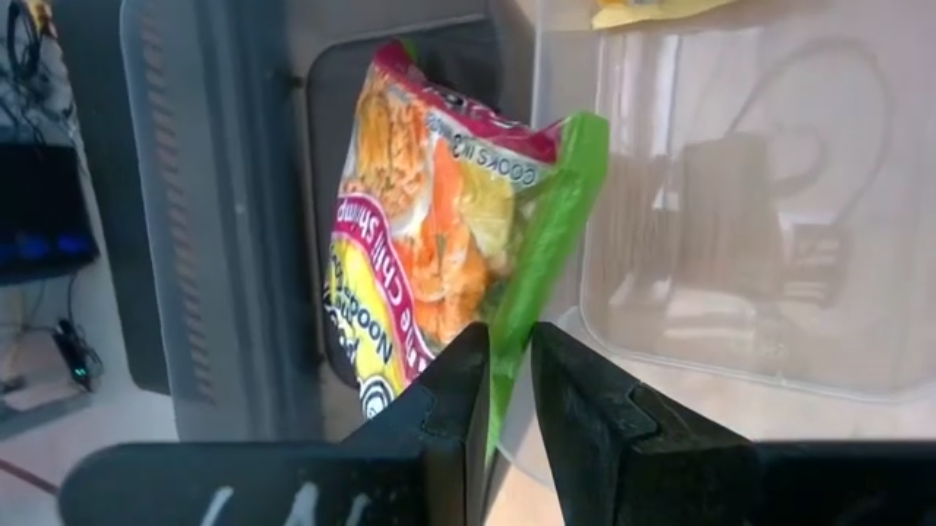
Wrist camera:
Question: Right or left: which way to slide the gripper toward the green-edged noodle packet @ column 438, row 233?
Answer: left

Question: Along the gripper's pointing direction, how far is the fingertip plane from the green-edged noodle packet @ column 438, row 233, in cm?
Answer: 1.3

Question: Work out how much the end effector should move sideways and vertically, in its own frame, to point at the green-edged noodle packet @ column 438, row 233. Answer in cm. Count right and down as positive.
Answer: [-1.8, -2.4]

